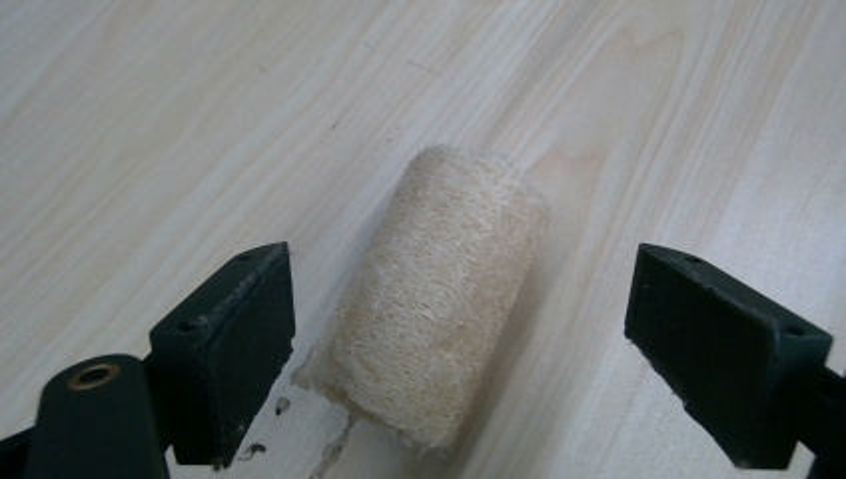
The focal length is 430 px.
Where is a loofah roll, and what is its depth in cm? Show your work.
Location: (439, 300)
Edges: (369, 417), (502, 160)
Size in pixels = sqrt((502 - 369)**2 + (417 - 160)**2) = 289 px
Real size ~ 7.7 cm
Depth = focal length * real size / size in pixels = 430 * 7.7 / 289 = 11.5 cm
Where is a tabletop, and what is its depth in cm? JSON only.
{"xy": [202, 120], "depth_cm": 20.1}
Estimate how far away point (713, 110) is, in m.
0.18
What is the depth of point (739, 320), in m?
0.07
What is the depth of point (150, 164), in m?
0.19
